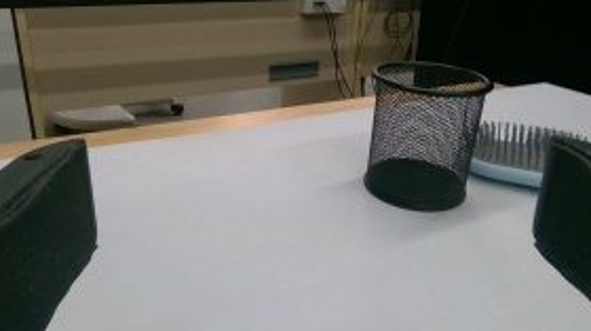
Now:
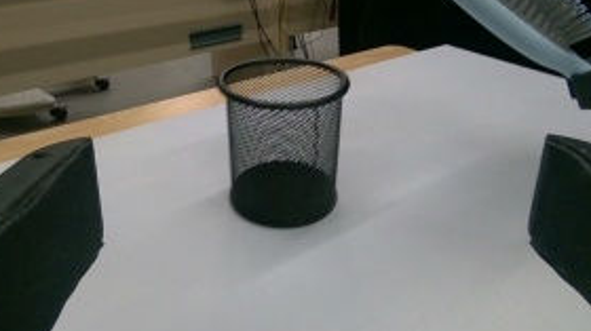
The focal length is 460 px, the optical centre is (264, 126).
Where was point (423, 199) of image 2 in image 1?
hidden
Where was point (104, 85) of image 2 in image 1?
[179, 110]
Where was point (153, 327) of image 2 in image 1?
[317, 269]
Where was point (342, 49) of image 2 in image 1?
hidden
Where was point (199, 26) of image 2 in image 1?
[279, 59]
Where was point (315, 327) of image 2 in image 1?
[463, 286]
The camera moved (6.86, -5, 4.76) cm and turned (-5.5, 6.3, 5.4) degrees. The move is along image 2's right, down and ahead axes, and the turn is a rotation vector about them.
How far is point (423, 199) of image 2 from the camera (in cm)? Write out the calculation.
Match in image 1: hidden, so can't triangulate
Estimated depth ≈ 35.0 cm
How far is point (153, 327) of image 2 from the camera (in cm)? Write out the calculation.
Match in image 1: (317, 269)
Lens distortion: small
Without the rotation = (317, 269) rotated by (5.5, -6.3, -5.4) degrees = (276, 218)
Disparity in x = 276 - 153 = 123 px
Pixels from centre = 276 - 264 = 12 px
Depth = (focal length * move right - pixels from centre * move ahead) / disparity = (460 * 6.86 - 12 * 4.76) / 123 = (3155.6 - 57.12) / 123 = 3098.48 / 123 = 25.2 cm
